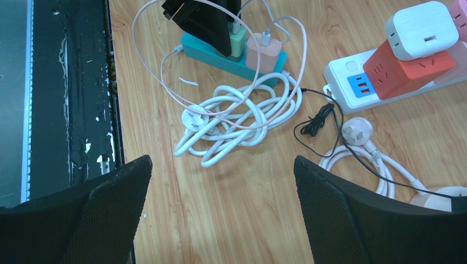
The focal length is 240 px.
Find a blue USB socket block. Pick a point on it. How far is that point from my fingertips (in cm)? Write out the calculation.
Where the fingertips would meet: at (221, 161), depth ~ 14.9 cm
Blue USB socket block: at (359, 81), depth ~ 33.0 cm
Ahead = object depth - fingertip depth = 33.0 - 14.9 = 18.1 cm
Right of the fingertips ~ 18.5 cm
Down from the fingertips ~ -8.9 cm
Distance = sqrt(ahead**2 + right**2 + down**2) = sqrt(18.1**2 + 18.5**2 + (-8.9)**2) = 27.4 cm
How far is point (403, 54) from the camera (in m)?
0.262
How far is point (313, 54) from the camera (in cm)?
38.0
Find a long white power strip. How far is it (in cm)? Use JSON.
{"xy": [344, 72], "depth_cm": 33.5}
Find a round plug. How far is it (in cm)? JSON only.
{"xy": [195, 121], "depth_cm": 30.1}
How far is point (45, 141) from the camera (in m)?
0.339
